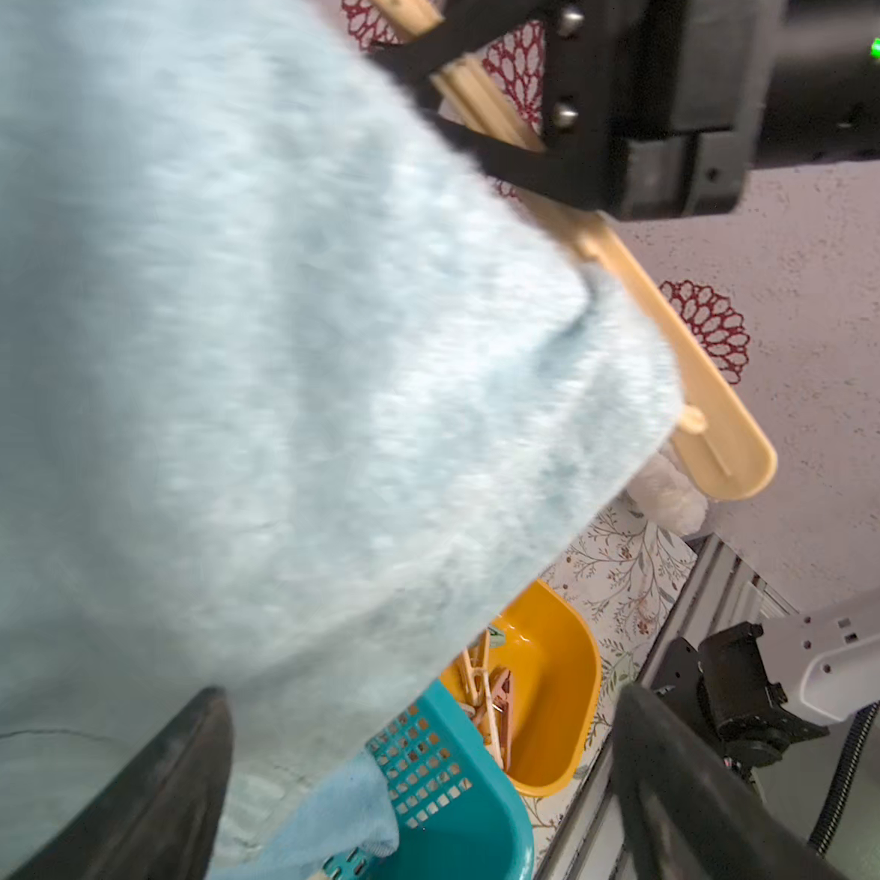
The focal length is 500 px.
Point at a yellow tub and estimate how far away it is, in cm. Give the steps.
Location: (547, 650)
Edge pixels: (513, 692), (600, 678)
Span in the image = sqrt((600 - 513)^2 + (692 - 678)^2) = 88 px
True span ≈ 8.1 cm
Depth = focal length * true span / span in the image = 500 * 8.1 / 88 = 46.0 cm
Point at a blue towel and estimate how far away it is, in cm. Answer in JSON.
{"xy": [192, 401], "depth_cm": 7.5}
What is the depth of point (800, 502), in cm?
64.1
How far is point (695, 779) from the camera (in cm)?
7.2
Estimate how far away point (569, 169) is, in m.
0.14
